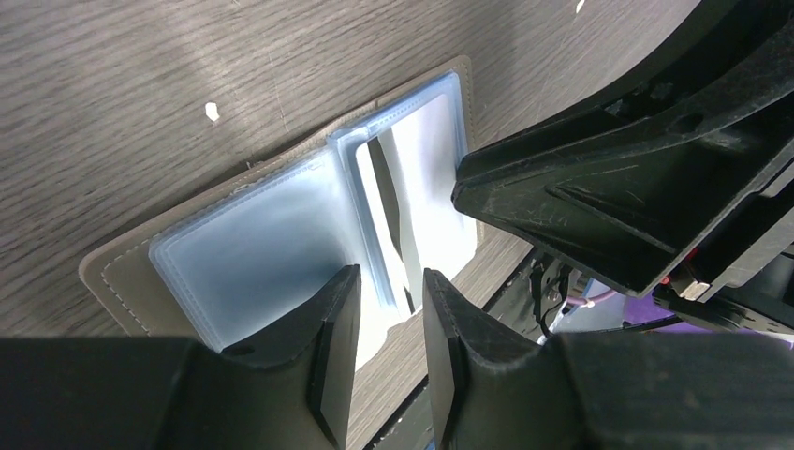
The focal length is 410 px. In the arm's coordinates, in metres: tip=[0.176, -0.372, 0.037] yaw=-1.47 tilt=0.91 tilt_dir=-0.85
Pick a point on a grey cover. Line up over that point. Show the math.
Grey cover: at (112, 272)
Going straight down, the gripper lands at: (362, 263)
Gap right in the image ≈ -0.077 m
Gap up in the image ≈ 0.023 m (measured parallel to the ground, though from here the point appears below the landing spot)
Image right, in the arm's axes = (cos(yaw), sin(yaw)) = (cos(-1.47), sin(-1.47)) = (0.101, -0.995)
Image up, in the arm's axes = (-sin(yaw), cos(yaw)) = (0.995, 0.101)
Move = gap right × image right + gap up × image up = -0.077 × (0.101, -0.995) + 0.023 × (0.995, 0.101) = (0.015, 0.079) m
Target = tip + move = (0.176, -0.372) + (0.015, 0.079) = (0.191, -0.293) m
Distance to move = √(0.015² + 0.079²) = 0.080 m
Already lined up (within 0.02 m)? 0.080 ≥ 0.02, so no
